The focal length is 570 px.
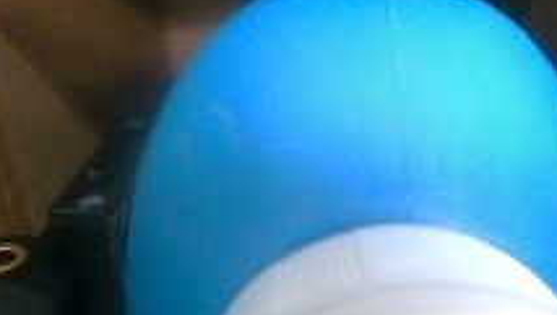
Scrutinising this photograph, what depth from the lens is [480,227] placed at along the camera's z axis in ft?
0.231

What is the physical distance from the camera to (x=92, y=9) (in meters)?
0.139

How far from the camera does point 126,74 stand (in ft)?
0.528

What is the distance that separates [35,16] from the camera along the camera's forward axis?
10.7 centimetres

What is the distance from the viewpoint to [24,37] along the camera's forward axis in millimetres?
102

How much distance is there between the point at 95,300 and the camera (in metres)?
0.080

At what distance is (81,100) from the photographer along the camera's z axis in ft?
0.382

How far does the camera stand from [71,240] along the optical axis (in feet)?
0.258

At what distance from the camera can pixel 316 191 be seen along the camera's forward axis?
68mm
